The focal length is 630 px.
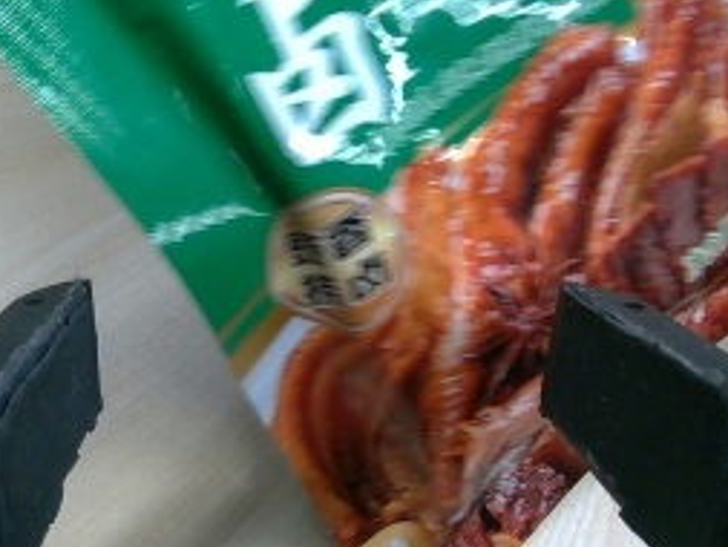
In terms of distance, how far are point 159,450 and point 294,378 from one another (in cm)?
4.4

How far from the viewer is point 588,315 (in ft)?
0.298

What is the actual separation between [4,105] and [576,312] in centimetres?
17.0

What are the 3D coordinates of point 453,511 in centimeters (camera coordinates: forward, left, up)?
(13.4, -1.8, -5.0)

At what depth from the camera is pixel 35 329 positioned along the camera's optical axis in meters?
0.074

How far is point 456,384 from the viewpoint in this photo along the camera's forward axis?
125 mm

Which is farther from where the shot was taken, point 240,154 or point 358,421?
point 358,421

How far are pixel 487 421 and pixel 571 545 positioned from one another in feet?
0.187

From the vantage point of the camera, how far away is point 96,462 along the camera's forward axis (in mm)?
128

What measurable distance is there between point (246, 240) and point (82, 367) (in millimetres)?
33

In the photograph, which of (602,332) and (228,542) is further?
(228,542)

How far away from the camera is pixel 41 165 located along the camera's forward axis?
0.547 feet

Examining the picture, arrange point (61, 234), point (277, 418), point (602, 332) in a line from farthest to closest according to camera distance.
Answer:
point (61, 234), point (277, 418), point (602, 332)

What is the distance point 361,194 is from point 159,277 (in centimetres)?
7.7

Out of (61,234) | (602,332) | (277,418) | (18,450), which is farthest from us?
(61,234)

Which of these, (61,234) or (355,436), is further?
(61,234)

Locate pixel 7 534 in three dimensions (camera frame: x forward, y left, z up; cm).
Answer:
(6.4, 4.0, -2.9)

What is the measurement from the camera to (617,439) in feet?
0.284

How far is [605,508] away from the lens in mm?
175

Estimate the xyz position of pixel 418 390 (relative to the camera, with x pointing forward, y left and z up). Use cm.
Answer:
(12.2, -1.0, -2.2)

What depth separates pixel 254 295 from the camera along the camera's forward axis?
0.105 meters

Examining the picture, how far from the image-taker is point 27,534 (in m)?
0.069

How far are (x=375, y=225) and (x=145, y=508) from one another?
7.7 centimetres
